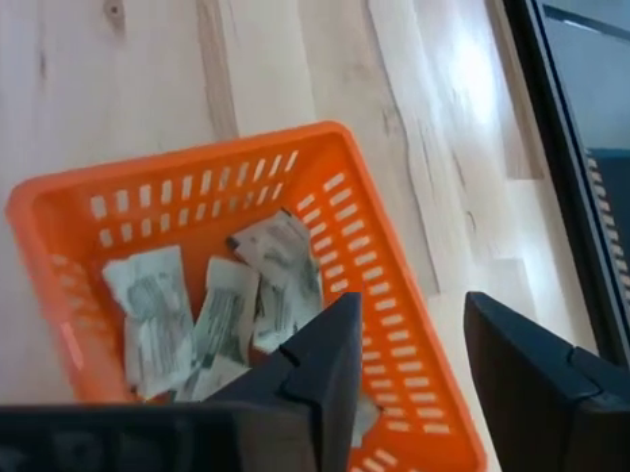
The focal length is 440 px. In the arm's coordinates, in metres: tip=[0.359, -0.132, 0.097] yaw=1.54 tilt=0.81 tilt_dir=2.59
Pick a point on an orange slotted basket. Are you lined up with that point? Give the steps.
Orange slotted basket: pixel (183, 171)
Where the gripper would land if lowered vertically: (292, 349)
Error right in the image ≈ -0.057 m
Error up in the image ≈ 0.051 m
Image right, in the arm's axes = (cos(yaw), sin(yaw)) = (cos(1.54), sin(1.54)) = (0.031, 1.000)
Image up, in the arm's axes = (-sin(yaw), cos(yaw)) = (-1.000, 0.031)
Move = error right * image right + error up * image up = -0.057 * (0.031, 1.000) + 0.051 * (-1.000, 0.031) = (-0.053, -0.055) m
Goal = tip + move = (0.359, -0.132) + (-0.053, -0.055) = (0.306, -0.187) m
Distance to move = sqrt((-0.053)^2 + (-0.055)^2) = 0.076 m
Lined up (within 0.02 m)? 0.076 >= 0.02, so no
